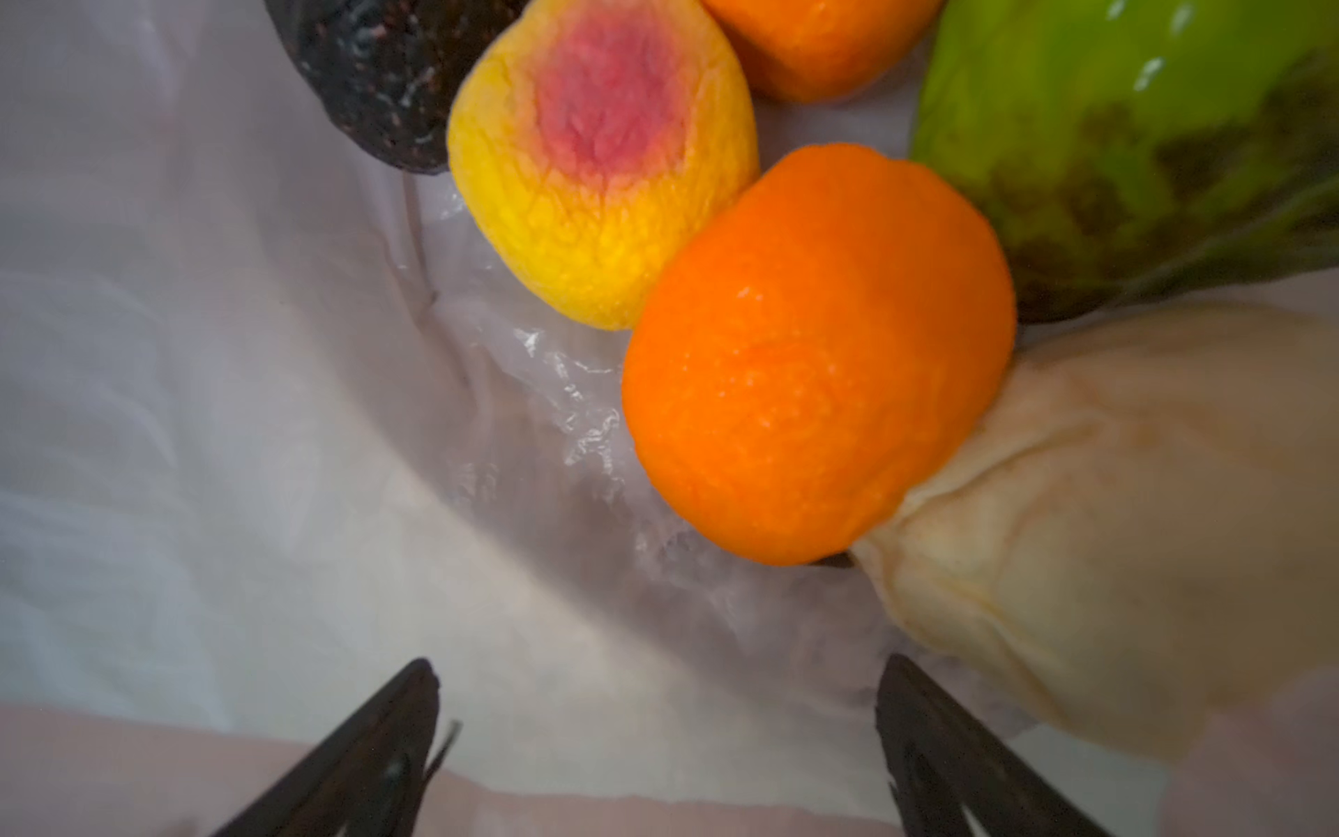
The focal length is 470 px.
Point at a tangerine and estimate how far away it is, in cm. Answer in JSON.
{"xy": [818, 354], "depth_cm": 7.0}
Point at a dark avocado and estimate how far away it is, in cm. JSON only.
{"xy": [384, 79], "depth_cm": 9.7}
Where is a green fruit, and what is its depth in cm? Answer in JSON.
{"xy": [1130, 131], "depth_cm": 6.1}
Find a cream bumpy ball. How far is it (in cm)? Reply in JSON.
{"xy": [1086, 508], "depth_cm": 7.4}
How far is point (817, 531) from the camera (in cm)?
7.9
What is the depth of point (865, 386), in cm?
7.0
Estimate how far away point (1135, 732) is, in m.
0.074
